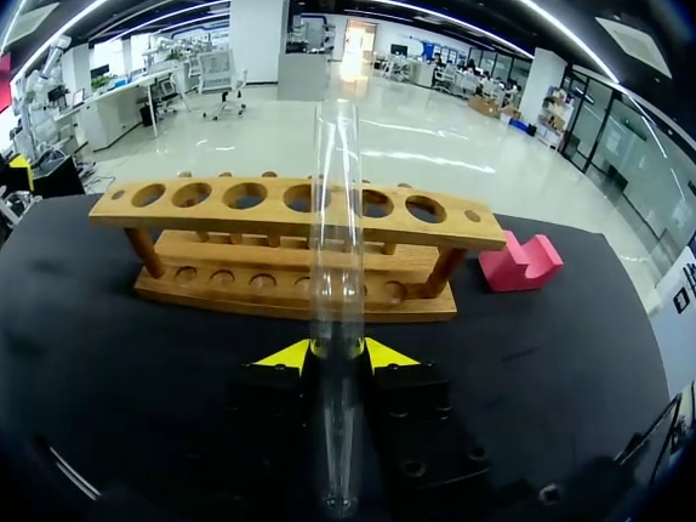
> I'd like the distance from the camera to the pink block located at [522, 261].
A) 268mm
B) 178mm
B)
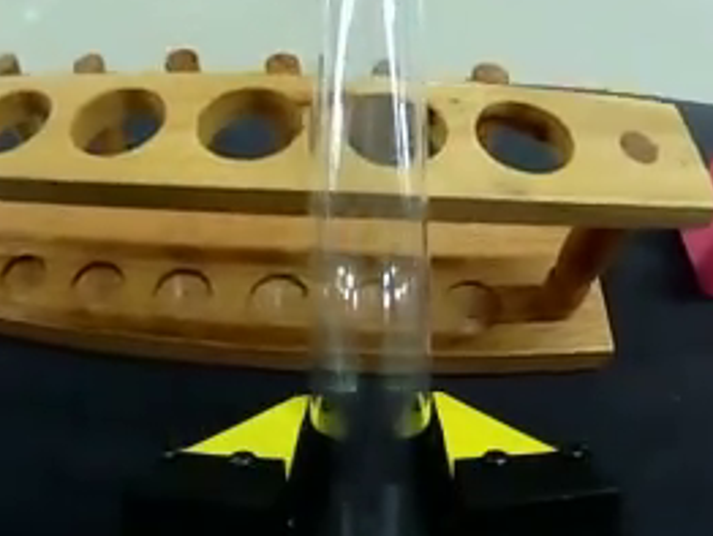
> I'd like the distance from the camera to the wooden rack located at [96, 172].
A) 37mm
B) 108mm
C) 184mm
D) 63mm
B)
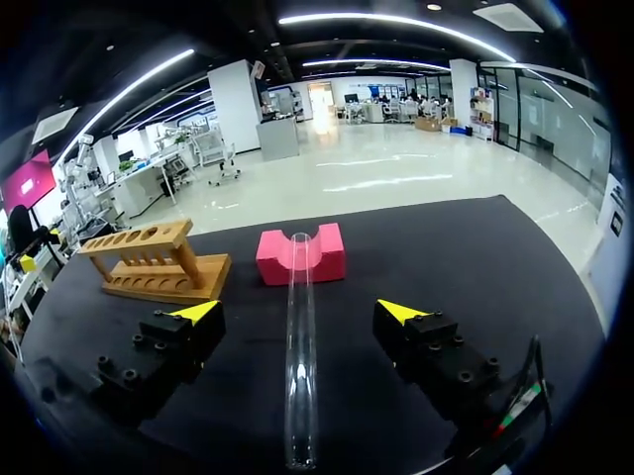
> I'd like the distance from the camera to the grooved holder located at [272, 259].
A) 271mm
B) 184mm
B)
